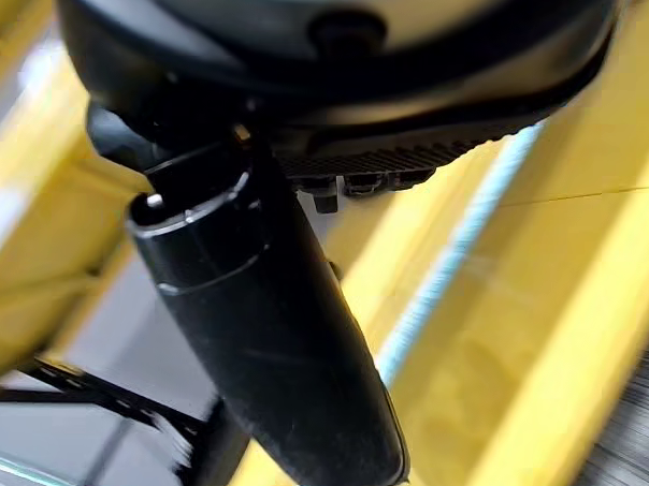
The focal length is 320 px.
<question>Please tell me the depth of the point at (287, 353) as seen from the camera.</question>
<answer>The point at (287, 353) is at a depth of 69mm.</answer>
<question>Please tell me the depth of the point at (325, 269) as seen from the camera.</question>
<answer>The point at (325, 269) is at a depth of 74mm.</answer>
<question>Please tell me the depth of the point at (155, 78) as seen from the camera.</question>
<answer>The point at (155, 78) is at a depth of 52mm.</answer>
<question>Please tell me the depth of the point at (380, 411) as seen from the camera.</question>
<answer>The point at (380, 411) is at a depth of 83mm.</answer>
